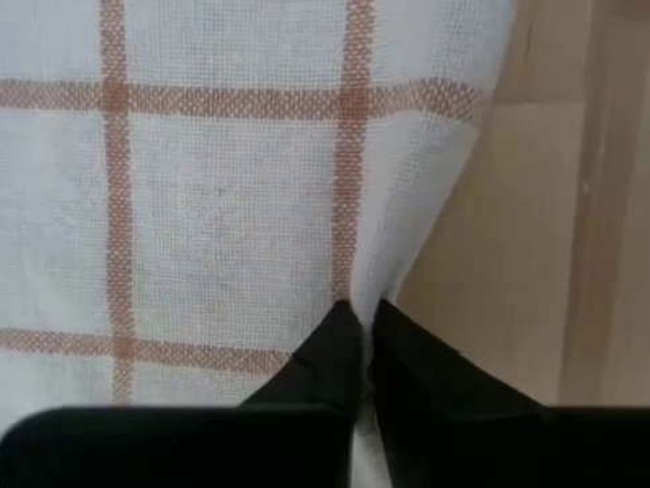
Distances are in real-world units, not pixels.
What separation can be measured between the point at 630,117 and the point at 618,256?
0.095 feet

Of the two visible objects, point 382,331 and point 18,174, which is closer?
point 382,331

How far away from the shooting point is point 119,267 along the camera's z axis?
11.4cm

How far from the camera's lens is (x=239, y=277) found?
11.1 centimetres

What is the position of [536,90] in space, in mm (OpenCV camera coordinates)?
(44, -32, 90)

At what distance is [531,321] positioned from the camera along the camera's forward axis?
98 millimetres

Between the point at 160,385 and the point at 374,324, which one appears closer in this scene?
the point at 374,324

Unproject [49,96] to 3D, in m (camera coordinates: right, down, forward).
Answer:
(-0.070, -0.037, 0.110)

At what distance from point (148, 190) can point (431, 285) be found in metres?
0.073

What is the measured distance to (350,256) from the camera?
107 mm

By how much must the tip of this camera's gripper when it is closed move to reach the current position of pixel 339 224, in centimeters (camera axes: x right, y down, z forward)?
(-0.7, -2.5, -0.3)

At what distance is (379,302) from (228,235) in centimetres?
4.1

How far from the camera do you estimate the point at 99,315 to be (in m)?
0.118

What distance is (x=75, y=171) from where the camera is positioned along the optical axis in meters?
0.113

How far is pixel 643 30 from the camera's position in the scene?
0.085 meters

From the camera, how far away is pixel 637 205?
9.1cm

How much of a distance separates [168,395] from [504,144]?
0.344 ft

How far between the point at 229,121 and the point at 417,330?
0.065 meters

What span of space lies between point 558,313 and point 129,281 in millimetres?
105

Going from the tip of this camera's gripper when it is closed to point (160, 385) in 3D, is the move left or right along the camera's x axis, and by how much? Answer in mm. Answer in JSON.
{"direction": "left", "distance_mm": 55}

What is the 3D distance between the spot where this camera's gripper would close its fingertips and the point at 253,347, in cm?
3.0

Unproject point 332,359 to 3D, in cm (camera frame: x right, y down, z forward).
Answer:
(0.1, 1.9, 7.2)

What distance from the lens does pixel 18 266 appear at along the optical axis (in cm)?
11.9

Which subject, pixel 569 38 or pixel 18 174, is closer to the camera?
pixel 569 38
